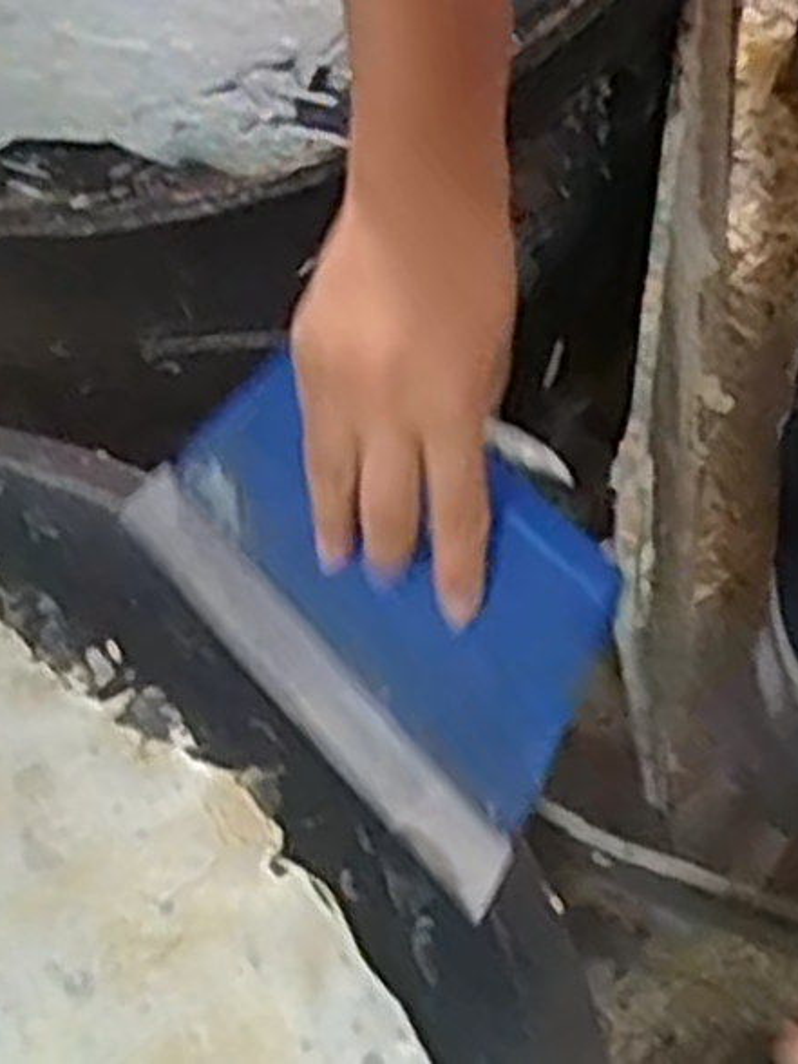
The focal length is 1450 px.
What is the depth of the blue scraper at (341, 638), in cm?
49.0
